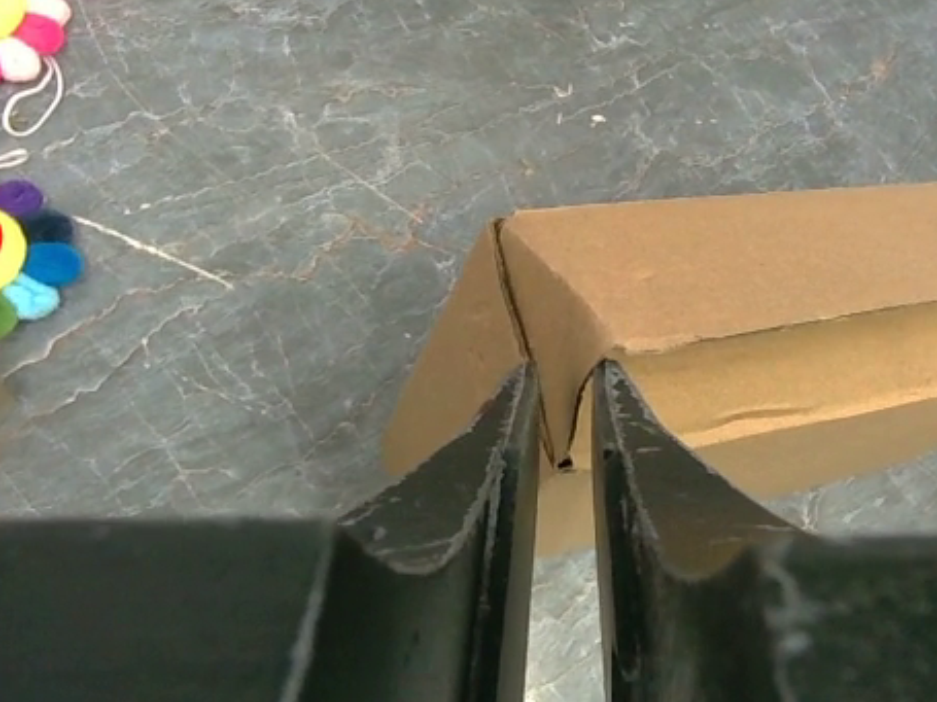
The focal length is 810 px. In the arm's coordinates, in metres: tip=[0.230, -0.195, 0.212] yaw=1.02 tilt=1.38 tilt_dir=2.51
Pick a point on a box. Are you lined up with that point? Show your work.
Box: pixel (830, 369)
Going straight down, the gripper lands at: (390, 552)
Error right in the picture ≈ 0.074 m
Error up in the picture ≈ 0.017 m
Picture right, in the arm's axes = (cos(yaw), sin(yaw)) = (cos(1.02), sin(1.02)) = (0.523, 0.852)
Picture up, in the arm's axes = (-sin(yaw), cos(yaw)) = (-0.852, 0.523)
Move = error right × picture right + error up × picture up = 0.074 × (0.523, 0.852) + 0.017 × (-0.852, 0.523) = (0.024, 0.072) m
New position = tip + move = (0.230, -0.195) + (0.024, 0.072) = (0.254, -0.123) m
Distance to move = √(0.024² + 0.072²) = 0.076 m
Lined up (within 0.02 m)? 0.076 ≥ 0.02, so no
